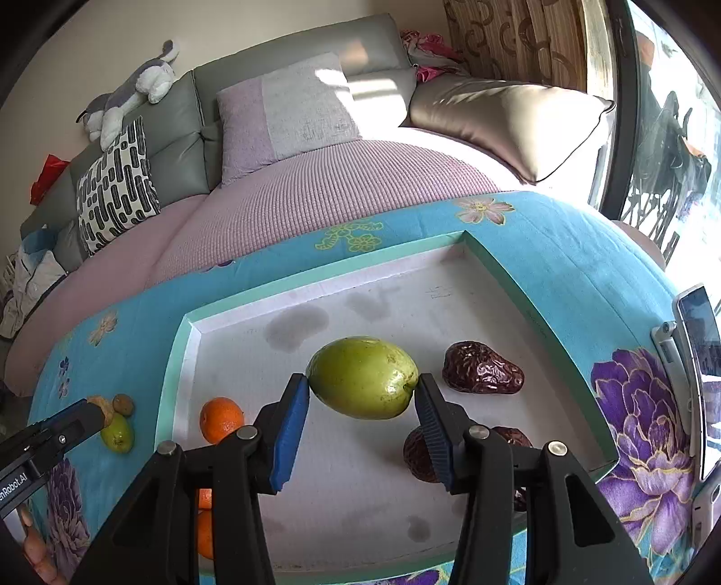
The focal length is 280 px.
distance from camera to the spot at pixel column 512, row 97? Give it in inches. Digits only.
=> 14.4
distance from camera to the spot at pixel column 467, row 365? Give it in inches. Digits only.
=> 5.9
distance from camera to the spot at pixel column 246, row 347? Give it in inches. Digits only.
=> 9.2
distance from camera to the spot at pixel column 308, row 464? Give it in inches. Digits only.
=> 6.2
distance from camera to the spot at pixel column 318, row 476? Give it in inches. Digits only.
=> 5.9
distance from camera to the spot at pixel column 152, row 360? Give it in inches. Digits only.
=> 9.8
